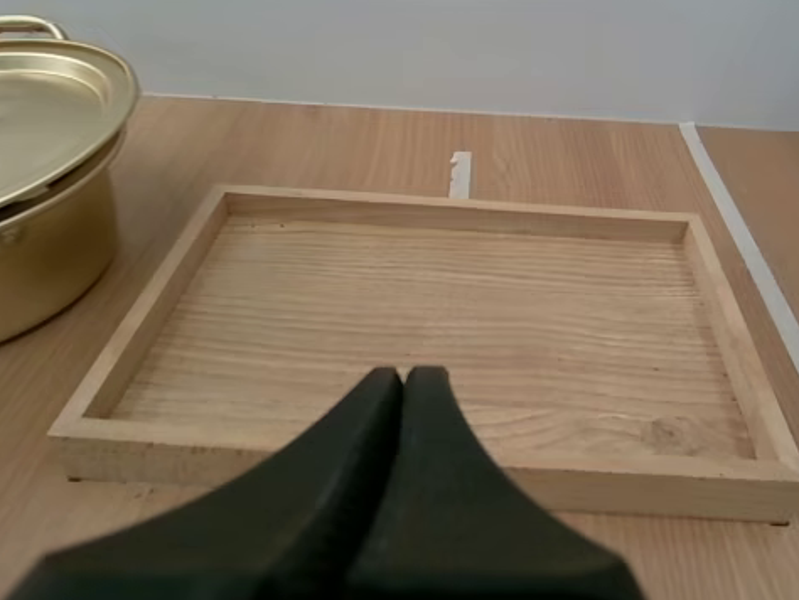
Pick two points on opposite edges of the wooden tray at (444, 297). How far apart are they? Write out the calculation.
Actual span ≈ 26.1 cm
Opposite edges: (117, 329), (763, 370)
Span in pixels = √((763 - 117)² + (370 - 329)²) = 647 px
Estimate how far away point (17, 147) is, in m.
0.272
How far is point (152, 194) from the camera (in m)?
0.380
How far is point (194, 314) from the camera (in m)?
0.292
